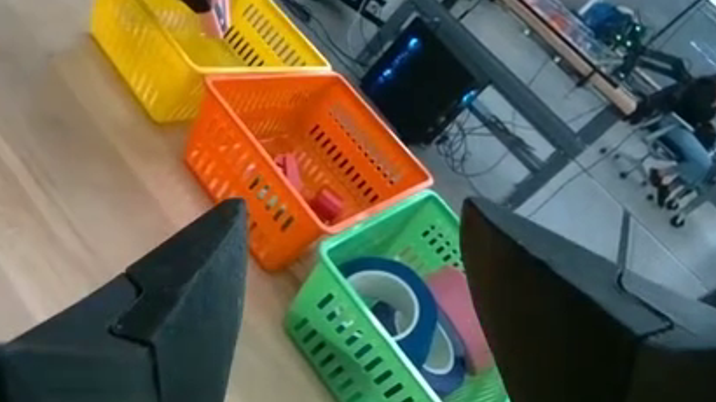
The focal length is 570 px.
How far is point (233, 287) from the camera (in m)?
0.092
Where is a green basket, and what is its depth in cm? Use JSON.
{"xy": [386, 395], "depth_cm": 26.0}
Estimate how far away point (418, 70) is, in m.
2.658
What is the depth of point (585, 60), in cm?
255.7
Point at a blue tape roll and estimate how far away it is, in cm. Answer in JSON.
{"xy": [381, 278], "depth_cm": 30.6}
